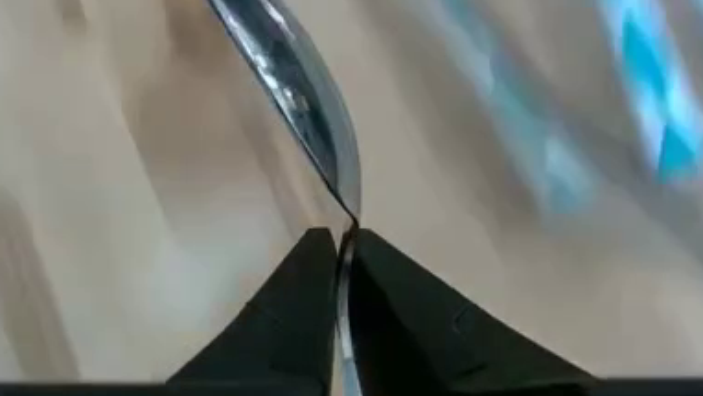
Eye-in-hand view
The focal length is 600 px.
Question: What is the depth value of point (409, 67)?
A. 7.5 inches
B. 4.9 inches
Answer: A. 7.5 inches

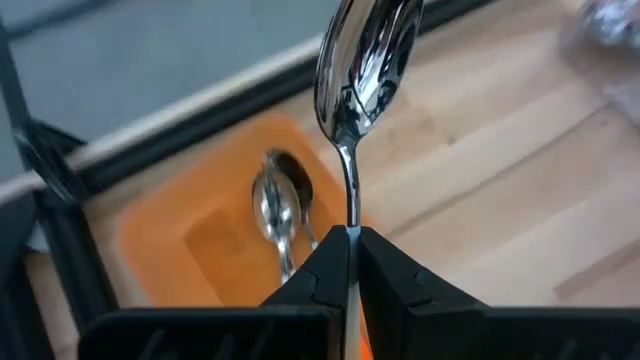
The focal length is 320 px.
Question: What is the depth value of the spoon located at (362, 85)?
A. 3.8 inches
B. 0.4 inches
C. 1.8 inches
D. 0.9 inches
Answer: A. 3.8 inches

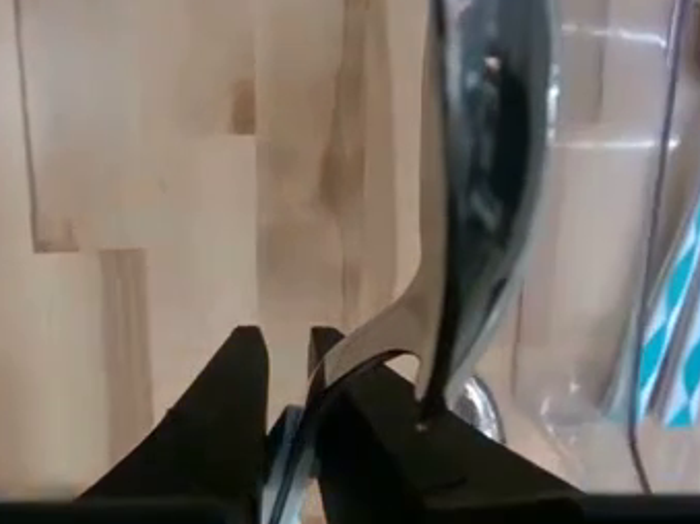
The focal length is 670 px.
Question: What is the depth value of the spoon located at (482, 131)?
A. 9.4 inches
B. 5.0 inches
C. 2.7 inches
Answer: C. 2.7 inches

